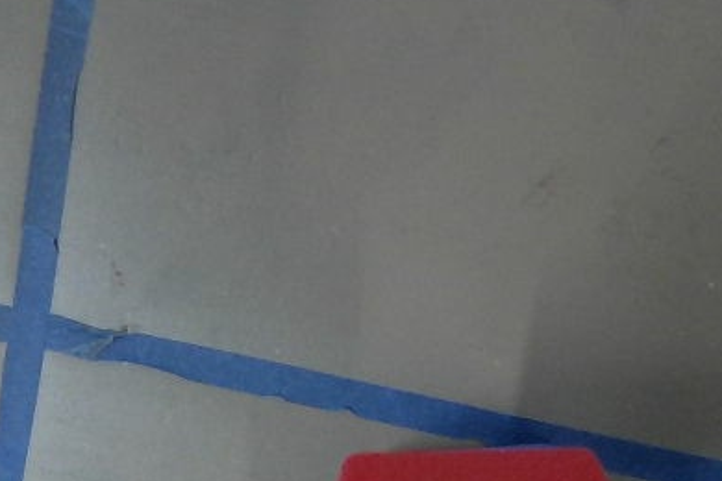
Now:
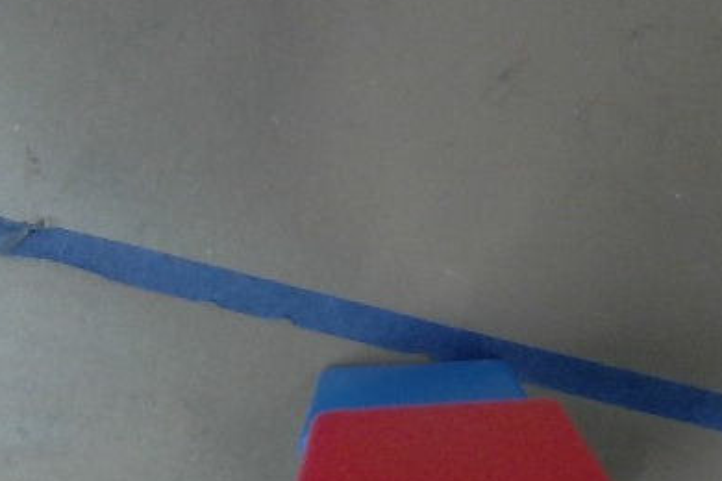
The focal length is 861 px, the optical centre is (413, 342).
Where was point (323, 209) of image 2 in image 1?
[379, 309]
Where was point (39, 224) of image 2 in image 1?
[123, 331]
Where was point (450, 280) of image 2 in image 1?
[499, 370]
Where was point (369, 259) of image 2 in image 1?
[423, 353]
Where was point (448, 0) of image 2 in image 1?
[489, 118]
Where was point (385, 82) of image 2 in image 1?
[434, 192]
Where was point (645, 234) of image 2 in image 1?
[681, 321]
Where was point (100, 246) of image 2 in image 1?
[178, 349]
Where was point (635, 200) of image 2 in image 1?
[671, 291]
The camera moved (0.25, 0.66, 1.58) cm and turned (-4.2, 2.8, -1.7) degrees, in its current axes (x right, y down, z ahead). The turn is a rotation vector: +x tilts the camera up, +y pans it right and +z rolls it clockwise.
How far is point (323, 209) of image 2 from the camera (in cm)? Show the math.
In image 1: (379, 309)
Lens distortion: small
With the camera's turn undone = (379, 309) rotated by (4.2, -2.8, 1.7) degrees = (338, 244)
Disparity in y = 244 − 209 = 35 px
Pixels from centre = 244 − 342 = -98 px
Depth = (focal length × move down − pixels from centre × move ahead) ÷ disparity = (861 × 0.66 − (-98) × 1.58) ÷ 35 = (568.26 − (-154.84)) ÷ 35 = 723.1 ÷ 35 = 20.7 cm
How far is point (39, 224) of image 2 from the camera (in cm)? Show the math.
In image 1: (123, 331)
Lens distortion: small
With the camera's turn undone = (123, 331) rotated by (4.2, -2.8, 1.7) degrees = (75, 257)
Disparity in x = 75 − 39 = 36 px
Pixels from centre = 75 − 413 = -338 px
Depth = (focal length × move right − pixels from centre × move ahead) ÷ disparity = (861 × 0.25 − (-338) × 1.58) ÷ 36 = (215.25 − (-534.04)) ÷ 36 = 749.29 ÷ 36 = 20.8 cm
